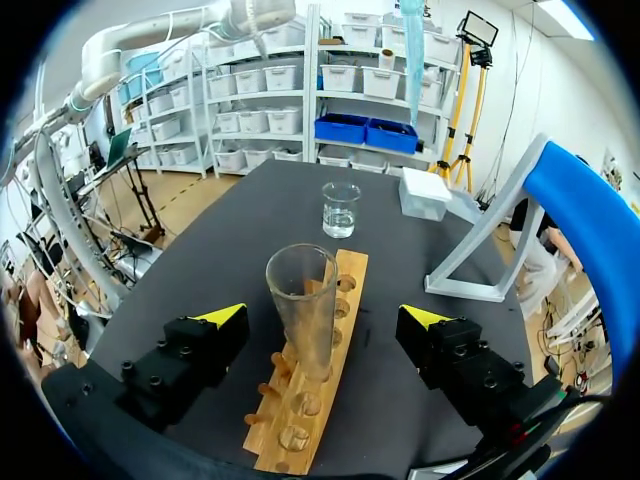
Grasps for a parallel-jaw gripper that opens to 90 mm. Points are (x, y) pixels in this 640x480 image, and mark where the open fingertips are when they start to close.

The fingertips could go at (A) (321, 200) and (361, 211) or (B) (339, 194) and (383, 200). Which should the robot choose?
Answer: A

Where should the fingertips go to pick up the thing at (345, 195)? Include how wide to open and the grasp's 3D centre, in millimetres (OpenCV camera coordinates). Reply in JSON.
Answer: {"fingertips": [[316, 203], [364, 208]], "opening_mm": 86, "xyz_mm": [28, -49, 368]}

